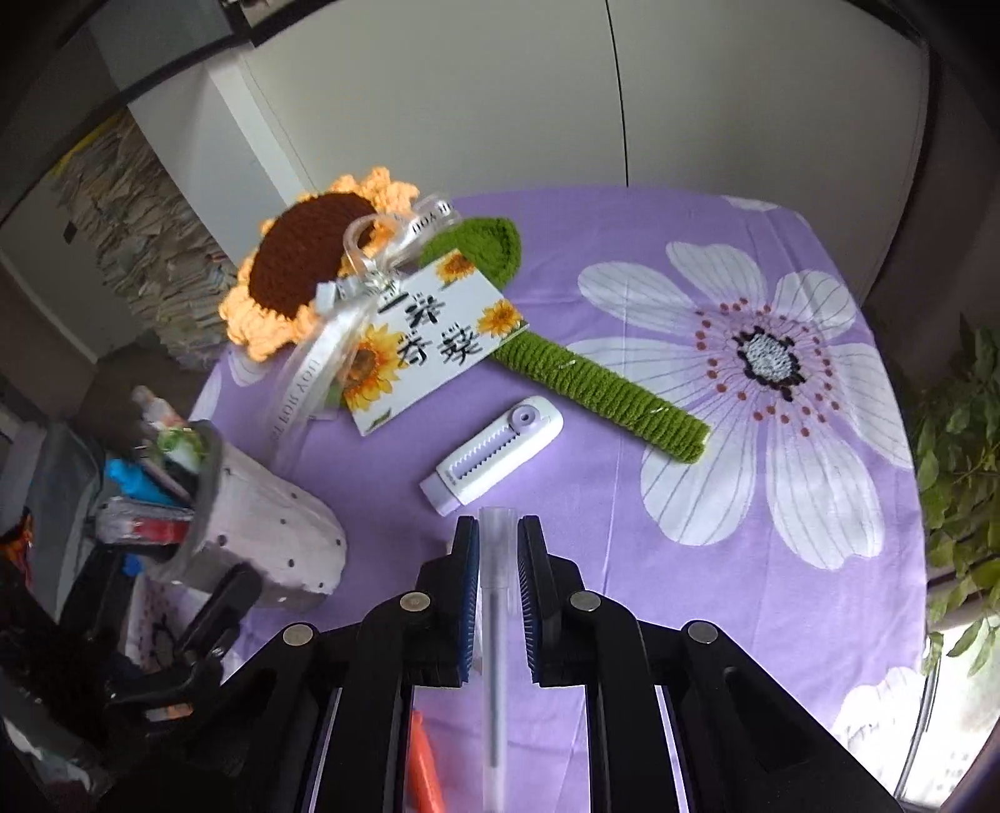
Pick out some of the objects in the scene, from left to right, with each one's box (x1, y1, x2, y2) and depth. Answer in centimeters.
1. polka dot pen holder: [146, 422, 347, 612], 12.7 cm
2. crochet sunflower: [219, 167, 418, 361], 26.2 cm
3. white ribbon: [266, 196, 461, 458], 20.0 cm
4. sunflower greeting card: [343, 250, 528, 435], 21.8 cm
5. polka dot pen holder: [421, 218, 709, 463], 26.9 cm

